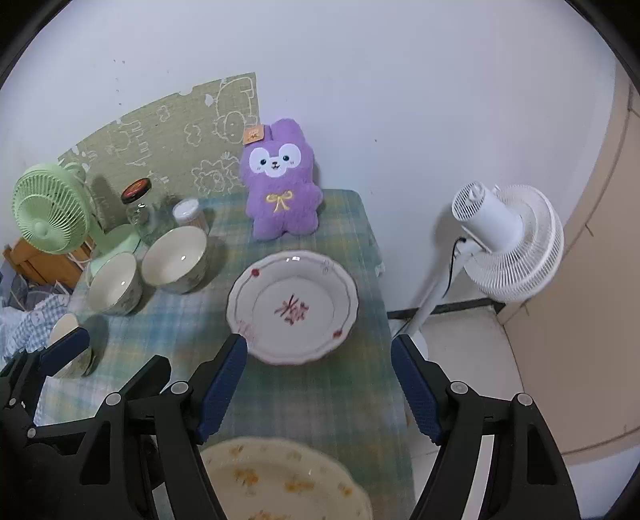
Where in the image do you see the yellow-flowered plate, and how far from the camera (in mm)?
(x=281, y=481), 189 mm

